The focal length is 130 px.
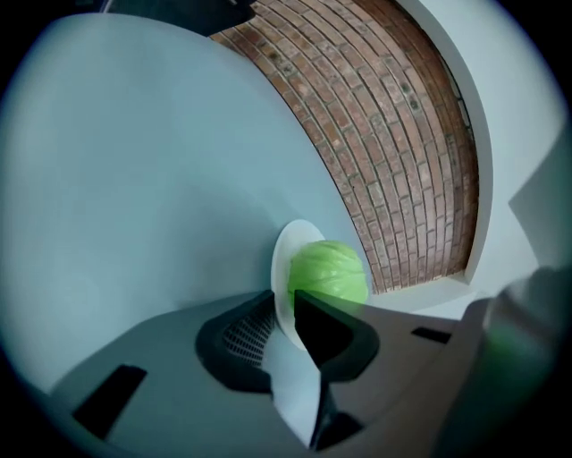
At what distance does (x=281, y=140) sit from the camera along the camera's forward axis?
23.3 cm

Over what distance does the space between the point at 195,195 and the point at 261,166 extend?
0.310 feet

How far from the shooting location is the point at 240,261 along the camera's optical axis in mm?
94

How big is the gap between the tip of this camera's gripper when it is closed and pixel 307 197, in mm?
173

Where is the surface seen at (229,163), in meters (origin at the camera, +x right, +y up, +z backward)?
(-0.052, 0.059, -0.113)

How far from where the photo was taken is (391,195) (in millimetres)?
479

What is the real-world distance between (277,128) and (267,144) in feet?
0.326

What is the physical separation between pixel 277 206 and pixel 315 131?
0.469 metres

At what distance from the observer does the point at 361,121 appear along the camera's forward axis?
14.79 inches

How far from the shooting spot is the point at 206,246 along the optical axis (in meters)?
0.077

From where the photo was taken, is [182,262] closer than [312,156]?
Yes

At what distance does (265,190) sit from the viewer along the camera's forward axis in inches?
5.74

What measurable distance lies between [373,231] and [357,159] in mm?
348

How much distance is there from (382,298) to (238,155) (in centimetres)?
115.8

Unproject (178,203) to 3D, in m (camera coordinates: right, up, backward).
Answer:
(-0.065, 0.014, -0.069)

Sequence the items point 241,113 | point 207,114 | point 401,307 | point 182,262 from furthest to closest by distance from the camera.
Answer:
point 401,307, point 241,113, point 207,114, point 182,262

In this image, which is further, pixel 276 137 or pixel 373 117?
pixel 373 117

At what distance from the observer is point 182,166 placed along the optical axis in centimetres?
7.5

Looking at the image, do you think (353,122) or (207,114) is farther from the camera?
(353,122)

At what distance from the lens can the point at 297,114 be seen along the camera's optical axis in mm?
433

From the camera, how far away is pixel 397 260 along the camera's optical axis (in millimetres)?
629

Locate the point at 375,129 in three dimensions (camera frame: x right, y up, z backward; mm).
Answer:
(328, 354, -373)

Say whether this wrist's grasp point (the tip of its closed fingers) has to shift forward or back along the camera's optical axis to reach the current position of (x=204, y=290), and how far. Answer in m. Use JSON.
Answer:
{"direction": "back", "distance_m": 0.043}

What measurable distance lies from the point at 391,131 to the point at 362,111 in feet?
0.432

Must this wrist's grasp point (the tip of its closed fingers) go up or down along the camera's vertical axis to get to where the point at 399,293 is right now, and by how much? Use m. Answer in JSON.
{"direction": "down", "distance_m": 0.421}

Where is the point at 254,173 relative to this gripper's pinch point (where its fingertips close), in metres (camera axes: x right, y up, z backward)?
(-0.042, 0.111, -0.029)

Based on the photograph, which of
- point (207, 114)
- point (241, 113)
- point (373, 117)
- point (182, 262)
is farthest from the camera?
point (373, 117)
